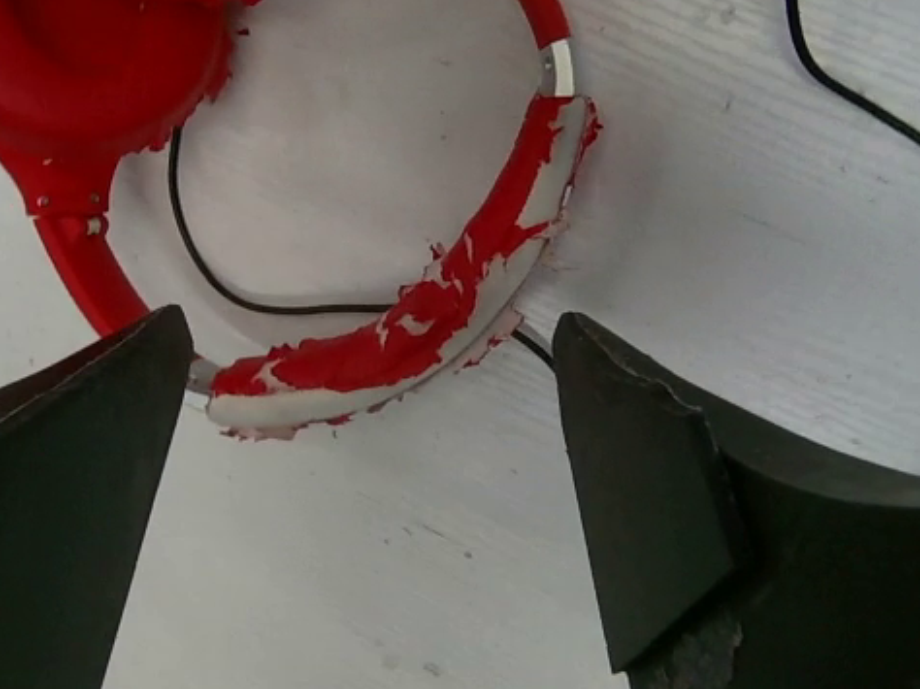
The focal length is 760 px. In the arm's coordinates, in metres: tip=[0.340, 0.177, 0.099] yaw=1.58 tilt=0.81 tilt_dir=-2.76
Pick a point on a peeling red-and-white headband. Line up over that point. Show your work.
Peeling red-and-white headband: pixel (453, 264)
Where the gripper would land: (449, 283)
Gap right in the image ≈ 0.000 m
Gap up in the image ≈ 0.005 m
Image right, in the arm's axes = (cos(yaw), sin(yaw)) = (cos(1.58), sin(1.58)) = (-0.009, 1.000)
Image up, in the arm's axes = (-sin(yaw), cos(yaw)) = (-1.000, -0.009)
Move = gap right × image right + gap up × image up = 0.000 × (-0.009, 1.000) + 0.005 × (-1.000, -0.009) = (-0.005, 0.000) m
Goal = tip + move = (0.340, 0.177) + (-0.005, 0.000) = (0.335, 0.177) m
Distance to move = √((-0.005)² + 0.000²) = 0.005 m
Lined up before moving (within 0.02 m)? 0.005 < 0.02, so yes
